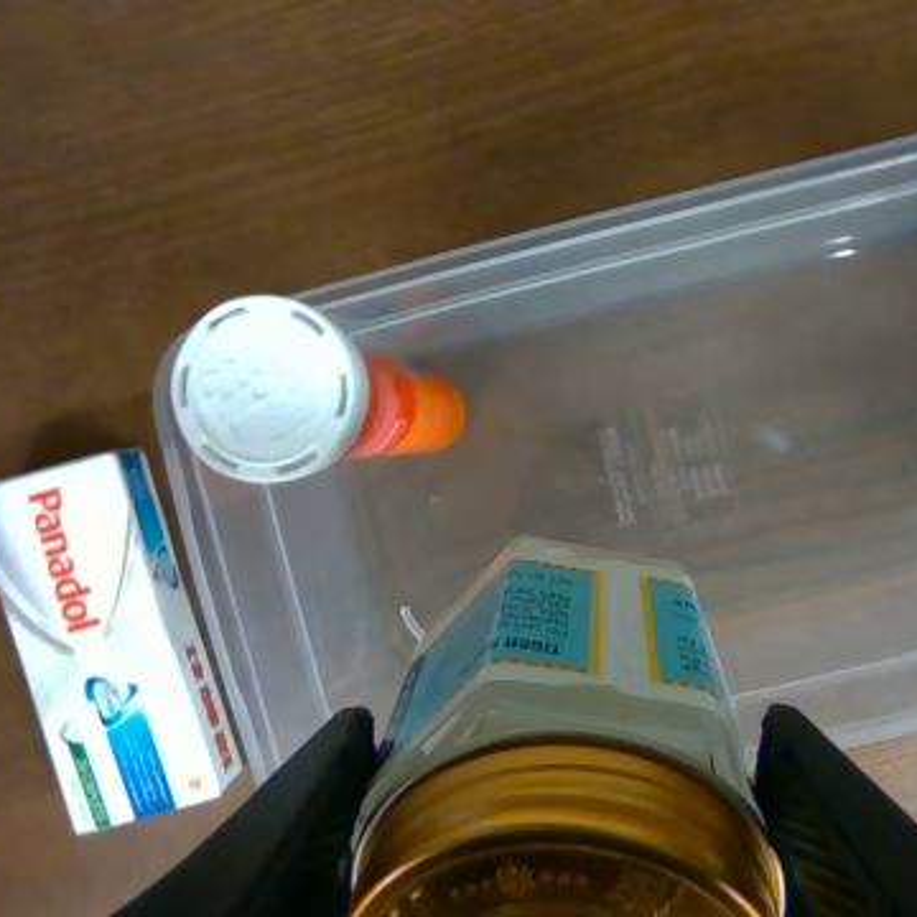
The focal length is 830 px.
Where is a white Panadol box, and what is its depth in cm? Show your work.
Pixel: (70, 520)
Opposite edges: (54, 469), (162, 812)
Span in pixels = √((162 − 54)² + (812 − 469)²) = 360 px
Actual span ≈ 11.9 cm
Depth = focal length × actual span ÷ span in pixels = 830 × 11.9 ÷ 360 = 27.4 cm
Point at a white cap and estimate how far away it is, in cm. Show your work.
Pixel: (266, 365)
Opposite edges: (171, 389), (365, 389)
Span in pixels = 365 − 171 = 194 px
Actual span ≈ 3.6 cm
Depth = focal length × actual span ÷ span in pixels = 830 × 3.6 ÷ 194 = 15.4 cm
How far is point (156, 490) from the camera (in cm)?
28.9
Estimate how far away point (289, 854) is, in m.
0.07
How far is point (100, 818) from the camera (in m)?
0.27
